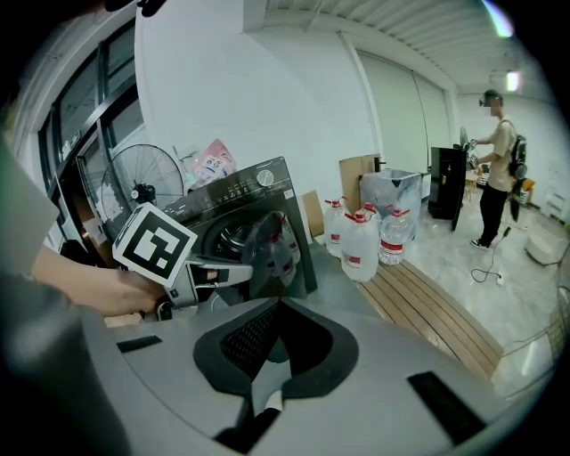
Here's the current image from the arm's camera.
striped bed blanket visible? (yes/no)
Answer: No.
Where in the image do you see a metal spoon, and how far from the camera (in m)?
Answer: This photo doesn't show any metal spoon.
